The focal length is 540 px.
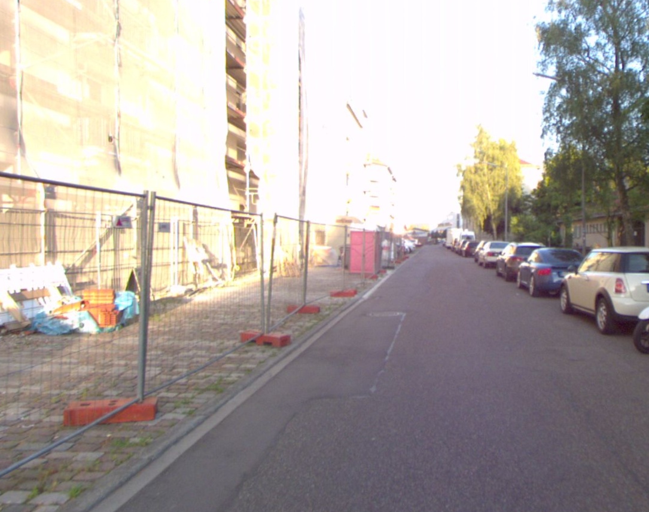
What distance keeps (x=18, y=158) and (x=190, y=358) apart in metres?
7.36

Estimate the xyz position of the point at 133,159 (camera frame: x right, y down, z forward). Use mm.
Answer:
(-4443, -2383, 14552)

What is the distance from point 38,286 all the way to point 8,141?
101 inches

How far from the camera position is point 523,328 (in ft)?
31.0

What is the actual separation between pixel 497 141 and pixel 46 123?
6312cm

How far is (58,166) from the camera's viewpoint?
14.3 meters

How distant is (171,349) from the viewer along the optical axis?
8.95 metres

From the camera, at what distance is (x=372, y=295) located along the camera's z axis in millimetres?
16902

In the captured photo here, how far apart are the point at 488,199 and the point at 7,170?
6068 centimetres

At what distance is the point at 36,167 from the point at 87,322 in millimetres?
5687

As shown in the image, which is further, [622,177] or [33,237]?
[622,177]

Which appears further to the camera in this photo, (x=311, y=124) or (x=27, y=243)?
(x=311, y=124)

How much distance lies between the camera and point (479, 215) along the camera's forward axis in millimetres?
67757

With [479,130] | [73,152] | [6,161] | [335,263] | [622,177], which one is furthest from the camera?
[479,130]

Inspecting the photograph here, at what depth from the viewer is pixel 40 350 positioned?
9126 mm

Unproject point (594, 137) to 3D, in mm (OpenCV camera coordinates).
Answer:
(11472, -5020, 21074)

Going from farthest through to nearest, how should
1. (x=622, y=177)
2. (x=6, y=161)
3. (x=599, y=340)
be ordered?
(x=622, y=177), (x=6, y=161), (x=599, y=340)

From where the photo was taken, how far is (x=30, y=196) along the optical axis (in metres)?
10.9

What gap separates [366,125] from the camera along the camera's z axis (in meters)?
69.1

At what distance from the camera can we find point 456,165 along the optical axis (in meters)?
69.7

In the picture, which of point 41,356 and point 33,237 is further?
point 33,237

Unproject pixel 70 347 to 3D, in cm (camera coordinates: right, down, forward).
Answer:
(-366, 138, 919)

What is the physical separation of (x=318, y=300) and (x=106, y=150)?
6.23 metres
